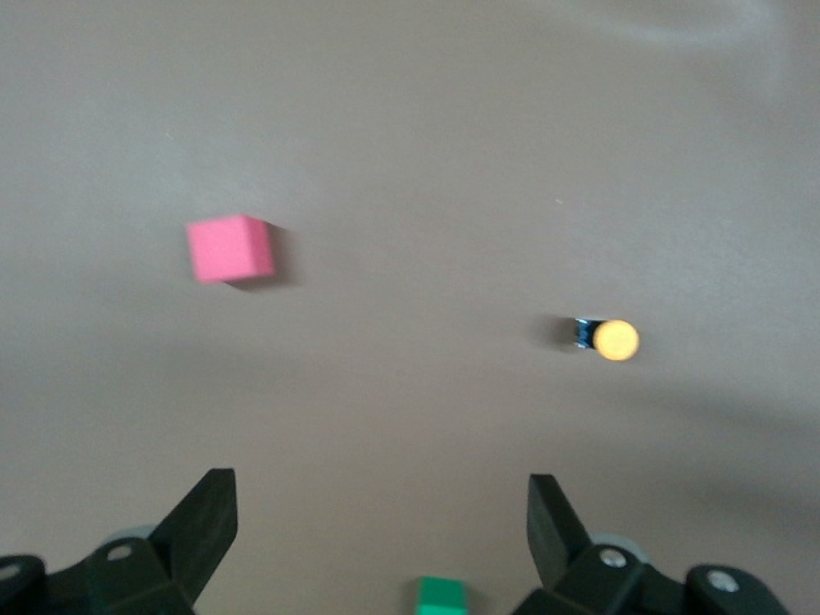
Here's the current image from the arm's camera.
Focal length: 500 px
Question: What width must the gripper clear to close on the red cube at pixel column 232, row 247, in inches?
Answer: 3.1

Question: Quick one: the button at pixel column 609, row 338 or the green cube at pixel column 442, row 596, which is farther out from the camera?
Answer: green cube

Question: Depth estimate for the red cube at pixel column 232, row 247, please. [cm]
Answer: 49.3

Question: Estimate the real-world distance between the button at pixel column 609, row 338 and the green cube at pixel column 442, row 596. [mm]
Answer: 334

